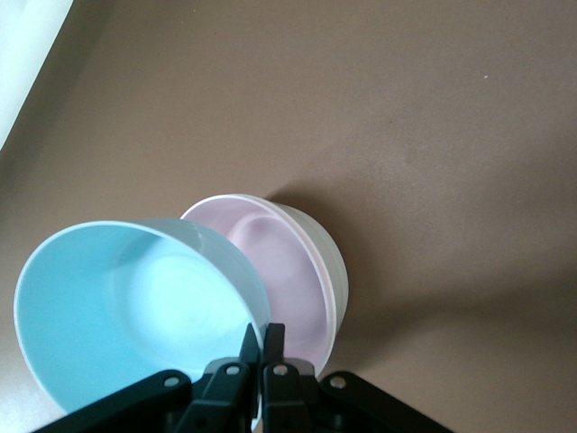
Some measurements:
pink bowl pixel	(x=284, y=262)
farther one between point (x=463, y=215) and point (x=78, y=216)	Point (x=78, y=216).
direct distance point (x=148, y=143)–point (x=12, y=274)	36.0 centimetres.
